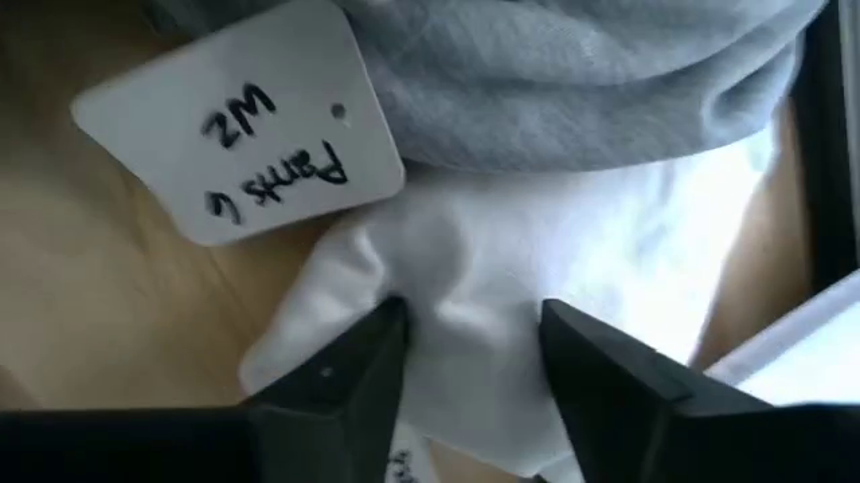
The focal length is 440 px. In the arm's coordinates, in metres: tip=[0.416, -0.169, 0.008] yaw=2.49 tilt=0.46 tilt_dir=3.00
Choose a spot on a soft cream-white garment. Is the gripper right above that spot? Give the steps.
Soft cream-white garment: at (539, 290)
Spot straight below the gripper: (479, 317)
Error right in the image ≈ 0.013 m
Error up in the image ≈ 0.008 m
Image right, in the arm's axes = (cos(yaw), sin(yaw)) = (cos(2.49), sin(2.49)) = (-0.795, 0.606)
Image up, in the arm's axes = (-sin(yaw), cos(yaw)) = (-0.606, -0.795)
Move = error right * image right + error up * image up = 0.013 * (-0.795, 0.606) + 0.008 * (-0.606, -0.795) = (-0.015, 0.002) m
Goal = tip + move = (0.416, -0.169) + (-0.015, 0.002) = (0.401, -0.167) m
Distance to move = sqrt((-0.015)^2 + 0.002^2) = 0.015 m
Lined up (within 0.02 m)? 0.015 < 0.02, so yes
